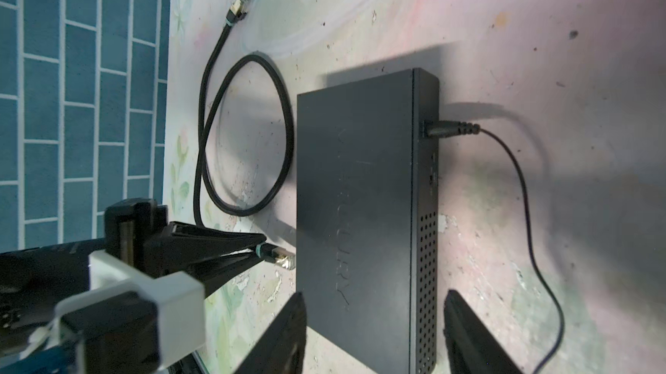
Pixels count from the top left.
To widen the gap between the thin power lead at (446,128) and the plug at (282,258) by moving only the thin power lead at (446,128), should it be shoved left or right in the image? right
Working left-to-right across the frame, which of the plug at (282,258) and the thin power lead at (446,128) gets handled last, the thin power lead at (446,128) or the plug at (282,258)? the thin power lead
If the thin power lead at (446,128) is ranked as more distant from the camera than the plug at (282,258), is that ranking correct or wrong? wrong
